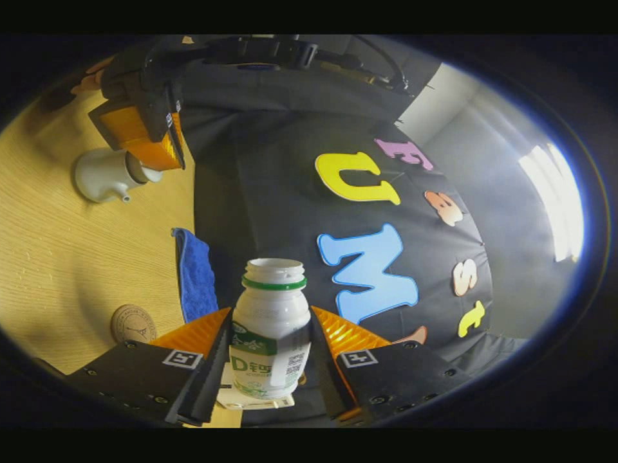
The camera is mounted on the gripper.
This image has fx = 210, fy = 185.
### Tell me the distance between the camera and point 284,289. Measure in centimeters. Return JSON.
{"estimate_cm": 11.6}

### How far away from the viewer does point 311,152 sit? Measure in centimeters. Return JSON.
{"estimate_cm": 81.6}

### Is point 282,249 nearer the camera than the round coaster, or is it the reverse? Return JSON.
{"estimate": "round coaster"}

